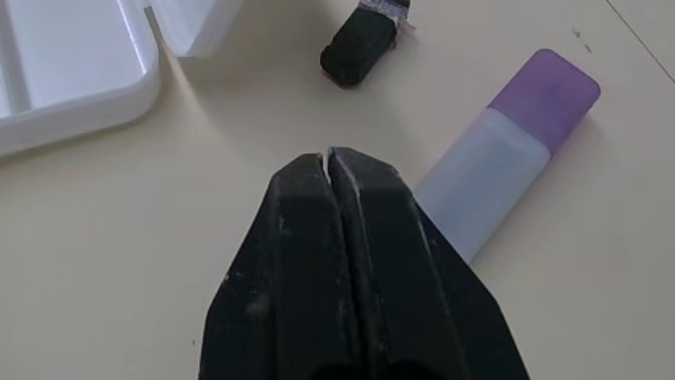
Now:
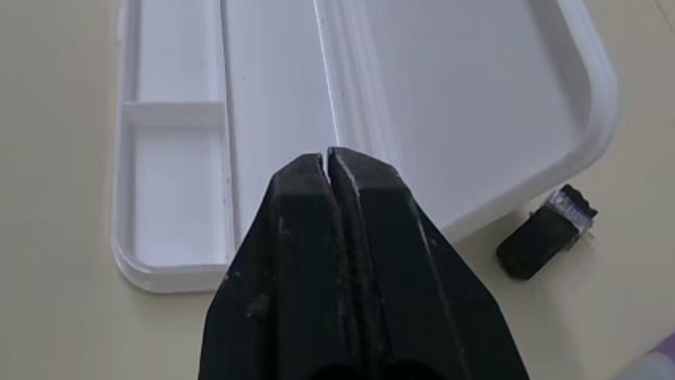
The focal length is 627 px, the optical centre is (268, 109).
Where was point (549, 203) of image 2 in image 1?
[359, 2]
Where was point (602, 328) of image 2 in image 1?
[440, 108]
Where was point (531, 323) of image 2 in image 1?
[371, 122]
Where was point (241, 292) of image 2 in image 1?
on the gripper
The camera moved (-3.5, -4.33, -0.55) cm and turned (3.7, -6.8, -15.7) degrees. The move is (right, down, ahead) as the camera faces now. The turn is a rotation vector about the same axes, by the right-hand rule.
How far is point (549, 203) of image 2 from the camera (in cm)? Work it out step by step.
In image 1: (359, 2)
Lens distortion: small
Without the rotation = (359, 2) rotated by (-3.7, 6.8, 15.7) degrees = (456, 80)
Shift in y = 80 - 203 = -123 px
Pixels from centre = 80 - 109 = -29 px
Depth = (focal length * move down - pixels from centre * move ahead) / shift = (627 * (-4.33) - (-29) * (-0.55)) / (-123) = (-2714.91 - 15.95) / (-123) = -2730.86 / (-123) = 22.2 cm
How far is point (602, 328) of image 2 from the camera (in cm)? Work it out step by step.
In image 1: (440, 108)
Lens distortion: small
Without the rotation = (440, 108) rotated by (-3.7, 6.8, 15.7) degrees = (511, 208)
Shift in y = 208 - 328 = -120 px
Pixels from centre = 208 - 109 = 99 px
Depth = (focal length * move down - pixels from centre * move ahead) / shift = (627 * (-4.33) - 99 * (-0.55)) / (-120) = (-2714.91 - (-54.45)) / (-120) = -2660.46 / (-120) = 22.2 cm
